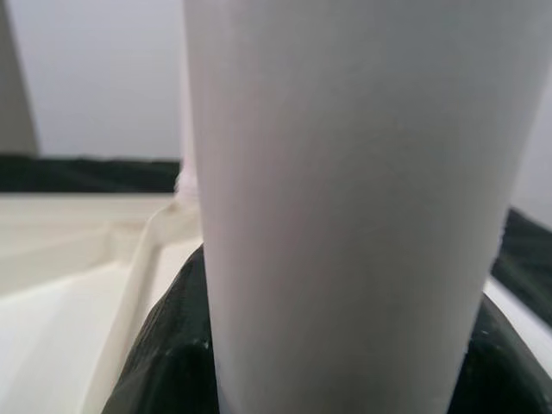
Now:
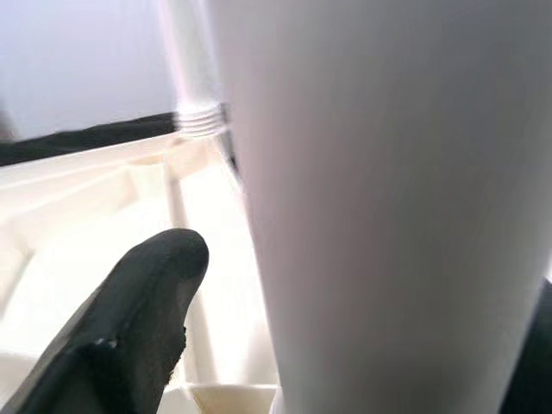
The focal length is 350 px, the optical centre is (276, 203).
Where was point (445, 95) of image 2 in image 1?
out of view
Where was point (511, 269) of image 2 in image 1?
out of view
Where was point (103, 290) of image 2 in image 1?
on the gripper
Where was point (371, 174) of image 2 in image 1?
out of view
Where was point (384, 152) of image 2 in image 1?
out of view
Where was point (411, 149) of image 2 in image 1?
out of view
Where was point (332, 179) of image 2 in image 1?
out of view
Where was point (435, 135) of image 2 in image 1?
out of view
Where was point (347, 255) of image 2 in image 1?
out of view
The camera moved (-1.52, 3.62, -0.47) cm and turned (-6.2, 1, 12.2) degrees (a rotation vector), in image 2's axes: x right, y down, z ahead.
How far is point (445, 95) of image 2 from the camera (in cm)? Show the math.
Same point in image 1: out of view, so can't triangulate
Depth by eye: about 4.7 cm
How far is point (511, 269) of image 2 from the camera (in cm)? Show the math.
Same point in image 1: out of view, so can't triangulate
Depth by eye: about 6.0 cm
